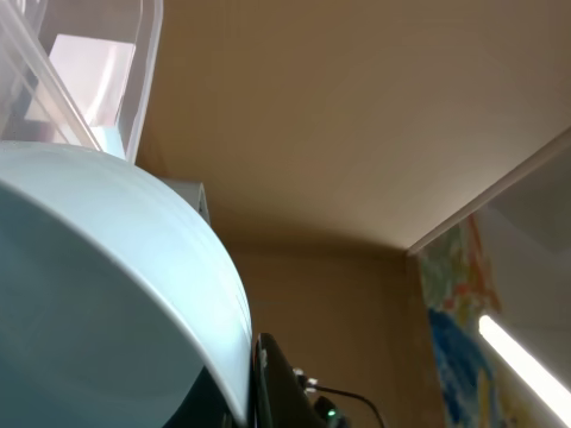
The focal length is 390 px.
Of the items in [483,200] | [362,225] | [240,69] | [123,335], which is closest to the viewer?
[123,335]

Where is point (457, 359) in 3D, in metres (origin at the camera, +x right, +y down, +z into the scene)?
(1.052, 0.901, 2.472)

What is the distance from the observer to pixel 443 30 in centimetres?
52.9

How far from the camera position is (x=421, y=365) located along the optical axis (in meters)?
1.193

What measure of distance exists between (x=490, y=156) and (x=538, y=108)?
135 millimetres

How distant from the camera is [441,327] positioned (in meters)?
2.527

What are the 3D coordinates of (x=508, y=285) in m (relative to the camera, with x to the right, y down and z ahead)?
(1.484, 0.483, 2.716)

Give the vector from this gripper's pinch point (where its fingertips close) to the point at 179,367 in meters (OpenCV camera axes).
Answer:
(-0.025, 0.017, 0.029)

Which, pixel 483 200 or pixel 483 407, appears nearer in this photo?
pixel 483 200

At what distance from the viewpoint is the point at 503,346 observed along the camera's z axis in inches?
85.83

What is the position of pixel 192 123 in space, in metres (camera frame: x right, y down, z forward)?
(-0.171, -0.165, 0.689)

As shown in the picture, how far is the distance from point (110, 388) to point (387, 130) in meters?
0.673

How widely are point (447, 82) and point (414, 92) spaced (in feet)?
0.158

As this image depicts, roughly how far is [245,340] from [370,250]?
3.874 feet

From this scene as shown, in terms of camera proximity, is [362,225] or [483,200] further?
[362,225]

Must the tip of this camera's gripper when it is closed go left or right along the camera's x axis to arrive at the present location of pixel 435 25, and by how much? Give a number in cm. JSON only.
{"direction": "right", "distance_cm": 20.5}

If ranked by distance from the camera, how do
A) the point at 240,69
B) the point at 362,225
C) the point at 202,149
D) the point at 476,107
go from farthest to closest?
the point at 362,225 > the point at 202,149 > the point at 476,107 > the point at 240,69

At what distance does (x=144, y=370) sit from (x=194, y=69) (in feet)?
1.764

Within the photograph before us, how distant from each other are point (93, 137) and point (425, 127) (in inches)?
24.68

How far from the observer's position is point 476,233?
2.835 meters

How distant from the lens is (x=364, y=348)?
1.170 m

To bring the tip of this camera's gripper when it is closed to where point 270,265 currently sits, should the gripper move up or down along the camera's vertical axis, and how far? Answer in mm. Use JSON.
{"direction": "down", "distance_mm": 129}

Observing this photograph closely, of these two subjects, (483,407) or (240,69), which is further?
(483,407)

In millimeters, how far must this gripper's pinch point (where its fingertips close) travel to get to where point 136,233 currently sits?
43

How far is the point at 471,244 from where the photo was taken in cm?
279.1

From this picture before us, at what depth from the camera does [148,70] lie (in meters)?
0.277

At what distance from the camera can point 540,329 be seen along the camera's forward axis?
249.0 cm
